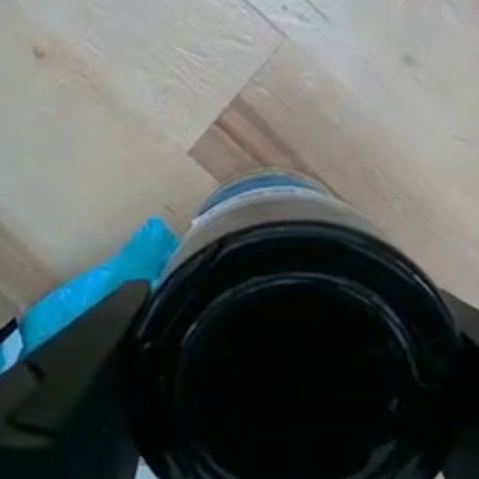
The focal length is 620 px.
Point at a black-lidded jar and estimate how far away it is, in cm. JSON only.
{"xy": [292, 343], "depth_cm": 7.9}
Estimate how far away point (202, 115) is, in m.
0.18
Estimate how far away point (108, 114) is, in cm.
18.0
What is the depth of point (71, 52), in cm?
17.8
